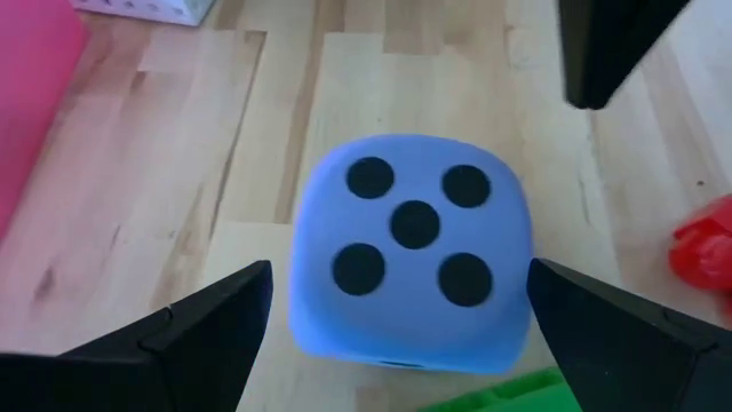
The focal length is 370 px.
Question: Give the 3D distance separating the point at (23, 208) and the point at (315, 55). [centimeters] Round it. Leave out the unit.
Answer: 21

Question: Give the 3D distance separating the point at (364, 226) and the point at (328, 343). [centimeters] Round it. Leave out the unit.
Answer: 4

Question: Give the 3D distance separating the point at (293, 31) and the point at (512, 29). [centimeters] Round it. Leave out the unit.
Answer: 16

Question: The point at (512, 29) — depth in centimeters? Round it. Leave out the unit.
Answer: 27

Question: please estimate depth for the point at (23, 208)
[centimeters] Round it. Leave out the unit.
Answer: 22

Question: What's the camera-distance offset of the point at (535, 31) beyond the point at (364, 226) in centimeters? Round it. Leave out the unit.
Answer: 15

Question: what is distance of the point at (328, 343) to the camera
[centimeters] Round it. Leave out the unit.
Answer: 11

